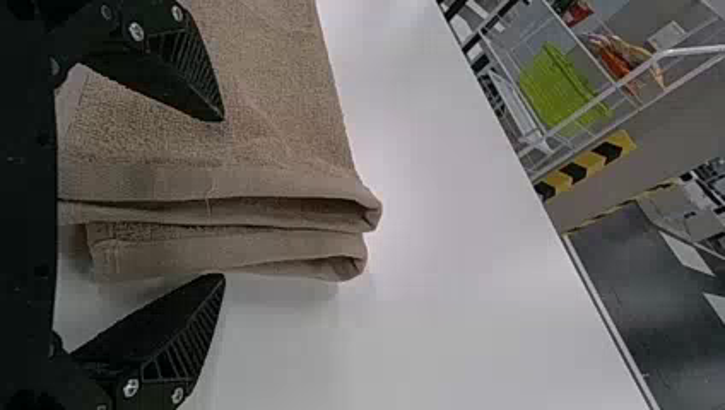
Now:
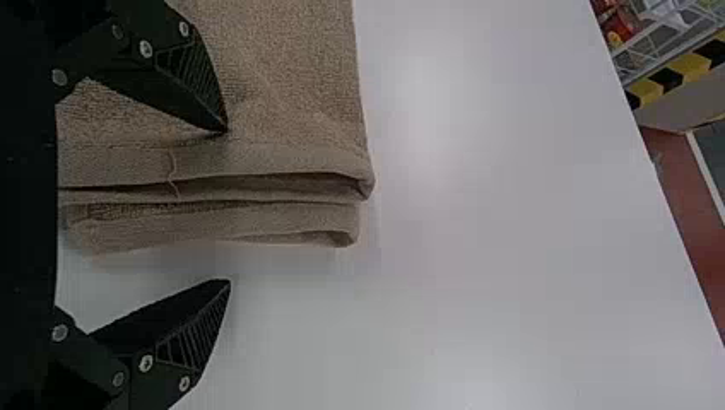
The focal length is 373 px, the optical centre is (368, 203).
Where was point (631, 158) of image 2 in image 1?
[545, 231]
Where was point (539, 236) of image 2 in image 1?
[489, 289]
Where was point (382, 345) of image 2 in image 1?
[367, 386]
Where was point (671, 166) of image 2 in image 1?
hidden
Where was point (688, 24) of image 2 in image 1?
[552, 150]
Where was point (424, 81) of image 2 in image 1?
[383, 148]
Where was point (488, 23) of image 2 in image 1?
[426, 113]
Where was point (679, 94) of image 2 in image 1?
[554, 203]
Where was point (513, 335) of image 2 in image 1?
[483, 380]
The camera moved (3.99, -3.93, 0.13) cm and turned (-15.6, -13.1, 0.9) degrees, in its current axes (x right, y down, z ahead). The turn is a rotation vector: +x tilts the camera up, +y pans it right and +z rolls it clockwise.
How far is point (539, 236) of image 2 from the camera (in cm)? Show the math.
In image 1: (489, 289)
Lens distortion: small
Corrected for the turn = (489, 289) rotated by (15.6, 13.1, -0.9) degrees = (589, 186)
Shift in x = 589 − 539 = 50 px
Pixels from centre = 589 − 368 = 221 px
Depth = (focal length × move right − pixels from centre × move ahead) / shift = (373 × 3.99 − 221 × 0.13) / 50 = (1488.27 − 28.73) / 50 = 1459.54 / 50 = 29.2 cm
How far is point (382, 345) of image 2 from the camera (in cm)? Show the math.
In image 1: (367, 386)
Lens distortion: small
Corrected for the turn = (367, 386) rotated by (15.6, 13.1, -0.9) degrees = (452, 274)
Shift in y = 274 − 345 = -71 px
Pixels from centre = 274 − 203 = 71 px
Depth = (focal length × move down − pixels from centre × move ahead) / shift = (373 × (-3.93) − 71 × 0.13) / (-71) = (-1465.89 − 9.23) / (-71) = -1475.12 / (-71) = 20.8 cm
